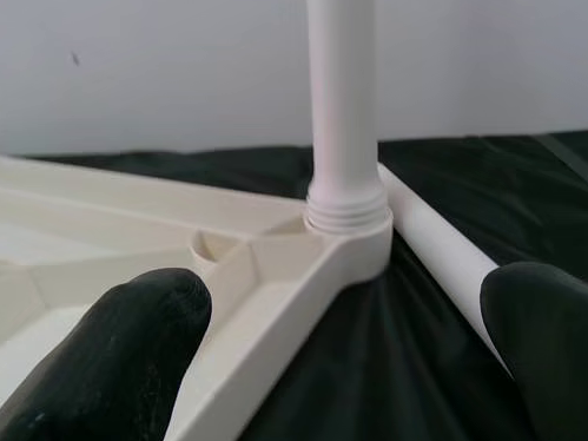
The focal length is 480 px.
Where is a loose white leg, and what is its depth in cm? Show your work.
Pixel: (438, 241)
Edges: (431, 275), (472, 243)
Span in pixels = sqrt((472 - 431)^2 + (275 - 243)^2) = 52 px
Actual span: about 3.0 cm
Depth = focal length * actual span / span in pixels = 480 * 3.0 / 52 = 27.7 cm
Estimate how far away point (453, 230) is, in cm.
28.4
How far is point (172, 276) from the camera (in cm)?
9.1
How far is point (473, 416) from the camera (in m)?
0.203
